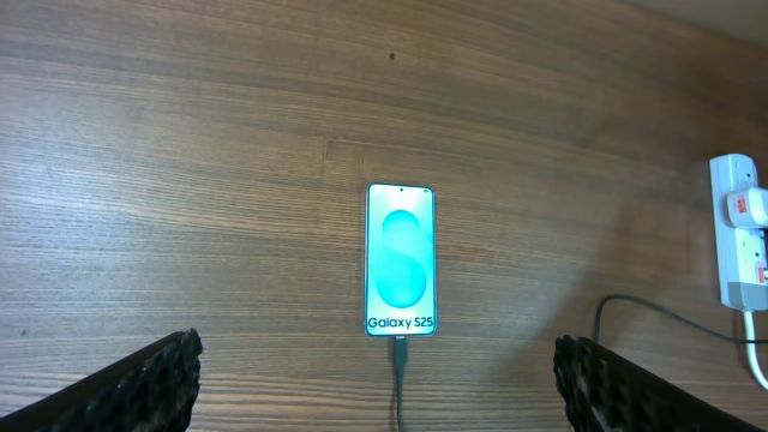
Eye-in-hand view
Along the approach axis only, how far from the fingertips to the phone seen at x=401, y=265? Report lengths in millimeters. about 248 mm
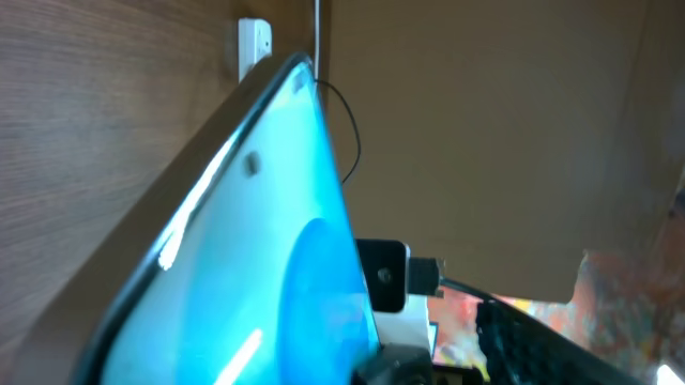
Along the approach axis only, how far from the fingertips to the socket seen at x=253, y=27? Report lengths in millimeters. about 419 mm
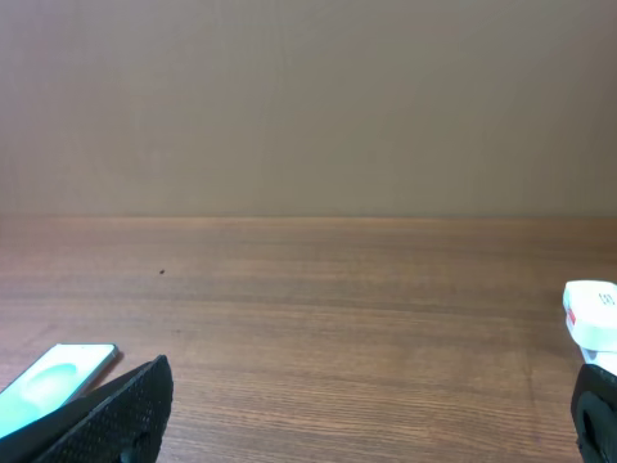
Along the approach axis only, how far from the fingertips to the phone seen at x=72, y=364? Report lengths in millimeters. about 214 mm
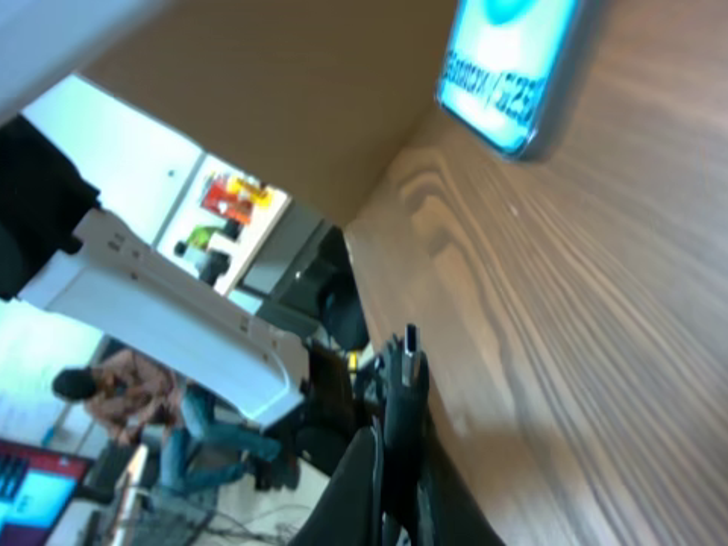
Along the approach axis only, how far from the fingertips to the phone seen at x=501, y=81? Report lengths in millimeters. about 46 mm
